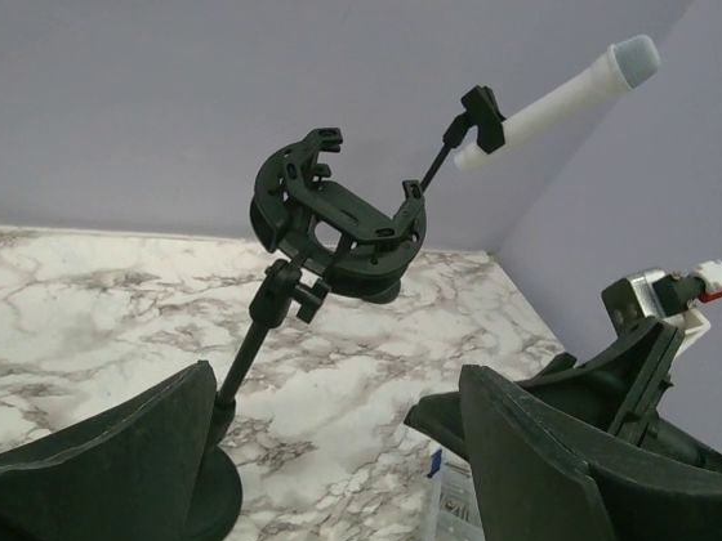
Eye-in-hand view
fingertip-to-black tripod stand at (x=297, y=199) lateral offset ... left by 2.9 centimeters
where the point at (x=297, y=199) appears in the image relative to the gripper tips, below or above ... above
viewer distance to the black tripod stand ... 27.6 centimeters
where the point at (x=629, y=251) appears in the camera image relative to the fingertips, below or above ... above
